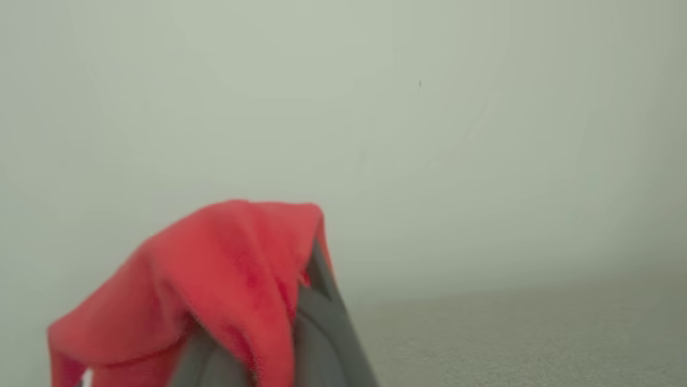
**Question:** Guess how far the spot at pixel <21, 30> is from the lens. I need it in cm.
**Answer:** Roughly 63.1 centimetres.

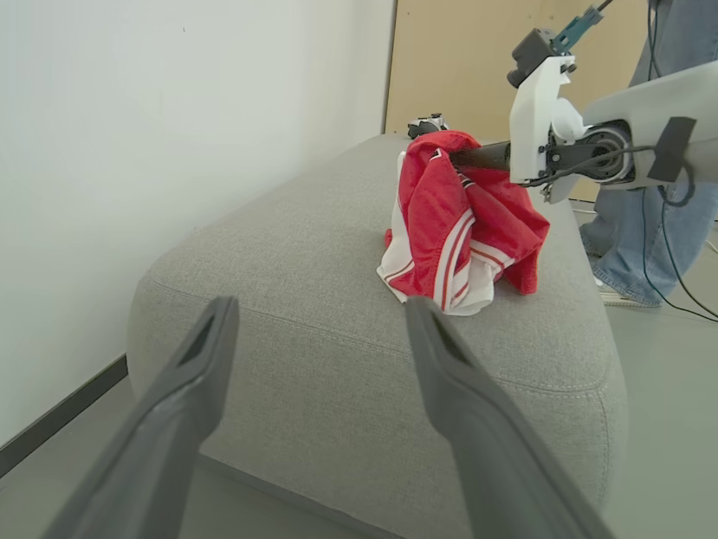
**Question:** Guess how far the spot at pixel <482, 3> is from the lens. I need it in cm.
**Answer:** Roughly 180.8 centimetres.

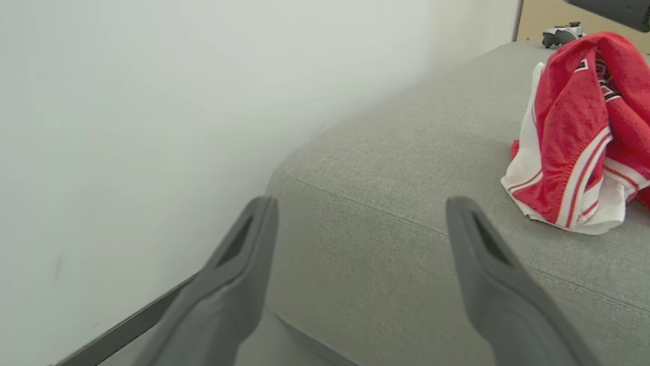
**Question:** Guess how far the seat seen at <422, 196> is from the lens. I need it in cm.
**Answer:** Roughly 48.1 centimetres.

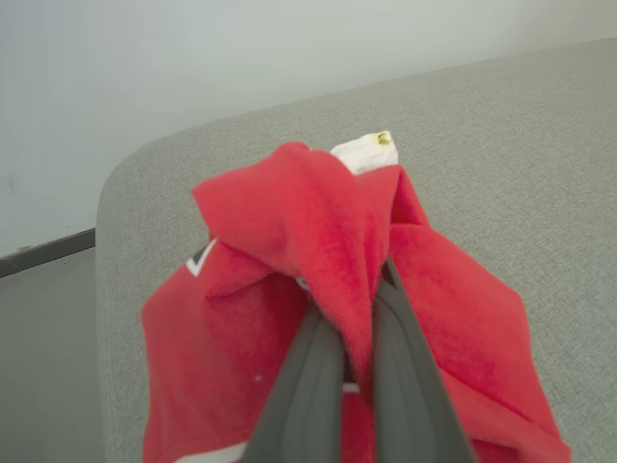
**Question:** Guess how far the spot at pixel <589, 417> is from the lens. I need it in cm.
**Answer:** Roughly 16.1 centimetres.

